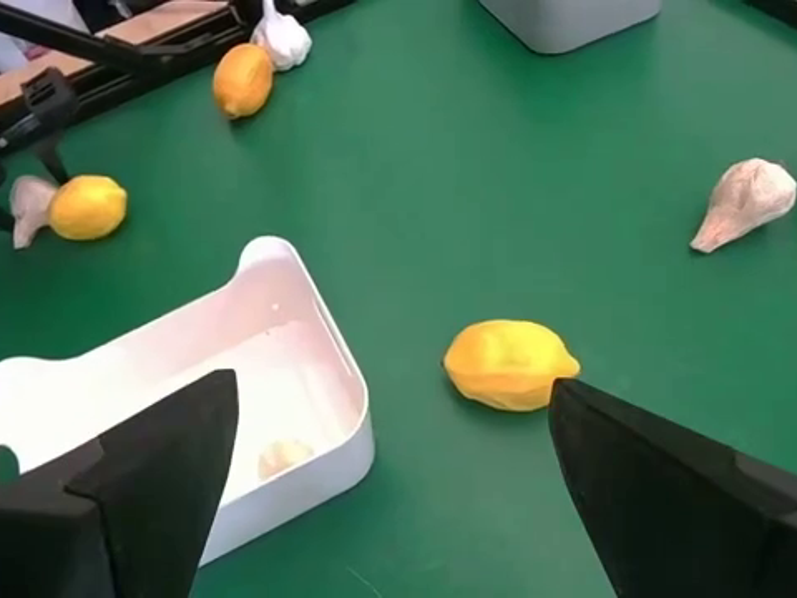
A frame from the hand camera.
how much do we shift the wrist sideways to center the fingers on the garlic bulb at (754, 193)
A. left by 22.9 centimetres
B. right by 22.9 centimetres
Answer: B. right by 22.9 centimetres
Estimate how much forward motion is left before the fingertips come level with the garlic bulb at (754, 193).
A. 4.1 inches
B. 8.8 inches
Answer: B. 8.8 inches
